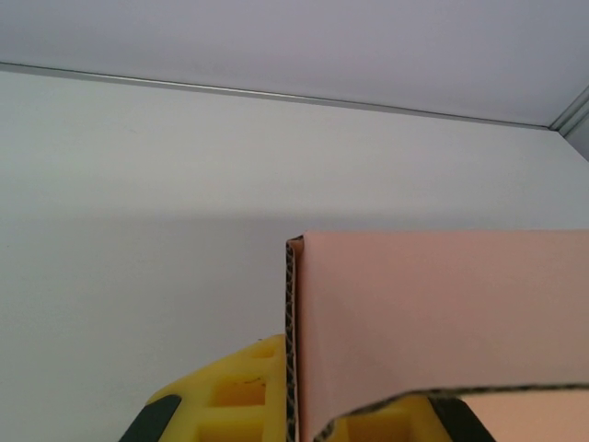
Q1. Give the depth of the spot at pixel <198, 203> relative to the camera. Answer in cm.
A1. 35.6 centimeters

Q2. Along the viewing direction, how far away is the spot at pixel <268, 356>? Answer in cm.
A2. 8.0 centimeters

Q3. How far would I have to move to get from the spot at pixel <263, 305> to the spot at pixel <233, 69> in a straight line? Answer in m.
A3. 0.360 meters

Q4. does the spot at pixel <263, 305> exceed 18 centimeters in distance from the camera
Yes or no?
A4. yes

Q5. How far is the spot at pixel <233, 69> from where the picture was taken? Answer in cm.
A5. 51.3 centimeters

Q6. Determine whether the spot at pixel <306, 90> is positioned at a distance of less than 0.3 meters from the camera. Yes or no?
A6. no

